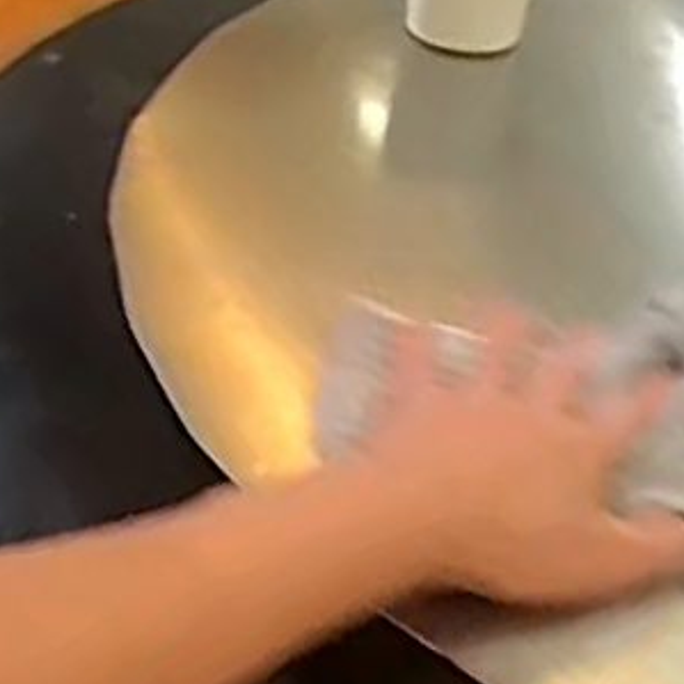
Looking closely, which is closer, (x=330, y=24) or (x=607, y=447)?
(x=607, y=447)

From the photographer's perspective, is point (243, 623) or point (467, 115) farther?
point (467, 115)

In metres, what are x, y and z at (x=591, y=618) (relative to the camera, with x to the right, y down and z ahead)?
(0.085, 0.095, 0.473)

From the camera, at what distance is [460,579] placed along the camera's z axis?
0.440m

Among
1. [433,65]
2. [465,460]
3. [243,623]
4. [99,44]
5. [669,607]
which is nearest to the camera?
[243,623]

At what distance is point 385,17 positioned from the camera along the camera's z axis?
0.898 metres

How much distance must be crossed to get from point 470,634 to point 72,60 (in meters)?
0.461

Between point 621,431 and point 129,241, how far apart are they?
305 millimetres

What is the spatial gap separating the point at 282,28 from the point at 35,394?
1.125ft

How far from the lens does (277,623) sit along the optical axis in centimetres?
39.3

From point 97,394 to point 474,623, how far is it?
21.7cm

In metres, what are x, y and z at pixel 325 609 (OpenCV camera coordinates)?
(-0.005, 0.078, 0.403)

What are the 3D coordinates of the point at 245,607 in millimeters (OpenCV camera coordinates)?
(-27, 74, 384)

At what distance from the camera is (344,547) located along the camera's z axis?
1.325 ft

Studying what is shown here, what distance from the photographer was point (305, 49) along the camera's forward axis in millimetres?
865

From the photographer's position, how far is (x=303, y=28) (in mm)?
859

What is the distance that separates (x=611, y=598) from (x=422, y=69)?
509 mm

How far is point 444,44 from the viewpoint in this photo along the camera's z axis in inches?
32.83

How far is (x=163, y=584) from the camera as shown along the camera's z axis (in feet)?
1.218

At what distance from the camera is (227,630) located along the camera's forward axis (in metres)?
0.381

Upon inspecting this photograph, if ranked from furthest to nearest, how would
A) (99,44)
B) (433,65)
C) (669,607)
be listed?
(433,65) → (99,44) → (669,607)

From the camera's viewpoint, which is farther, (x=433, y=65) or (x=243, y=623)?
(x=433, y=65)

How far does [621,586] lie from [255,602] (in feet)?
0.494
